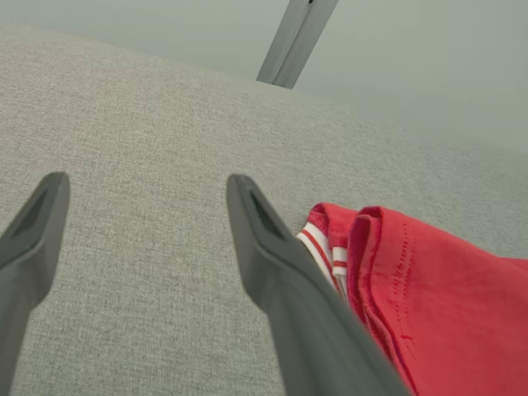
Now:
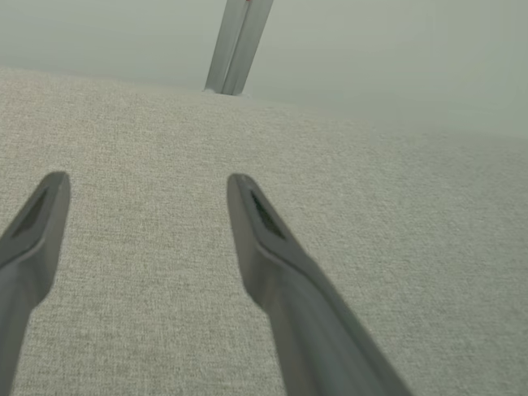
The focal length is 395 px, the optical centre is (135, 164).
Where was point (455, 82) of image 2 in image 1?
[509, 103]
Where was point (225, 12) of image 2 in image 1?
[288, 7]
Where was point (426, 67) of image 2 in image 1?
[482, 84]
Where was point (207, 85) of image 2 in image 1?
[260, 76]
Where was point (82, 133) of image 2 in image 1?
[160, 107]
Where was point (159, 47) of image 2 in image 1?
[218, 35]
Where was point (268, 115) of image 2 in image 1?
[330, 111]
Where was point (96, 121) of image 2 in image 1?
[172, 97]
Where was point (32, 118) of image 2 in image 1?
[114, 88]
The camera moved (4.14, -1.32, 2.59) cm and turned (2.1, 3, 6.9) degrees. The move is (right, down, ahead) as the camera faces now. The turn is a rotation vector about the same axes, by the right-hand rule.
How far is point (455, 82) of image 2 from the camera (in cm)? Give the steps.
In image 1: (509, 103)
Lens distortion: too large to triangulate
Depth by eye ≈ 74.1 cm
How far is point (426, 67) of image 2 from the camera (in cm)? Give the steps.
In image 1: (482, 84)
Lens distortion: too large to triangulate
Depth by eye ≈ 72.3 cm
